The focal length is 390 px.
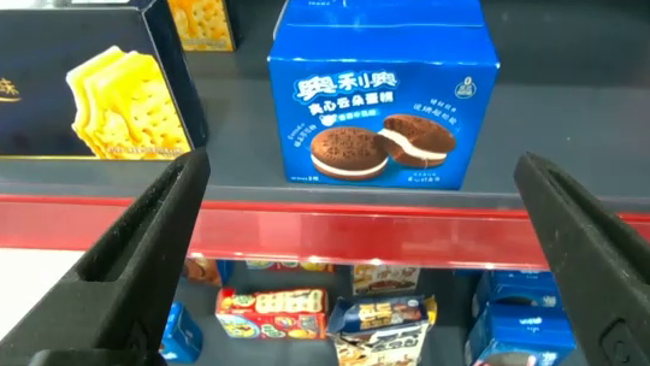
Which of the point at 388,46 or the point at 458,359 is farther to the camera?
the point at 458,359

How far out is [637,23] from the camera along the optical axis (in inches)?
15.07

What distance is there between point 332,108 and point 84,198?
0.172 meters

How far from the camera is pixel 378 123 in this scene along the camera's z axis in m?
0.214

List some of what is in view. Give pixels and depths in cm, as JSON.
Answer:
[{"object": "blue cookie box", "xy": [382, 90], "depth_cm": 19.9}, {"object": "dark cracker box", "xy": [63, 69], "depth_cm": 22.6}]

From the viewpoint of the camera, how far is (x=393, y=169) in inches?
9.33

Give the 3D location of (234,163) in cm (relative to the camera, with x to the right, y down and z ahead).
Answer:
(-6.2, -1.4, 27.1)

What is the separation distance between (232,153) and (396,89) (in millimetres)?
131

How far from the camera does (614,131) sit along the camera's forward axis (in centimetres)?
28.0

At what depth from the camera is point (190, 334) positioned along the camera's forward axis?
0.563 meters

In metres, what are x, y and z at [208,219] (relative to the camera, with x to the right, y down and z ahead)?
(-0.075, 0.024, 0.254)

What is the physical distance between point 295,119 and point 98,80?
0.119 m

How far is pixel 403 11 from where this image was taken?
0.705 feet

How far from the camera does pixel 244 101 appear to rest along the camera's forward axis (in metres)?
0.318

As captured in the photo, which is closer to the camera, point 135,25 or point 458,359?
point 135,25

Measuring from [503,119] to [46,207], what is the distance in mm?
324

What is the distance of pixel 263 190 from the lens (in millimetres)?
253

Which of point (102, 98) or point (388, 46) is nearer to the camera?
point (388, 46)
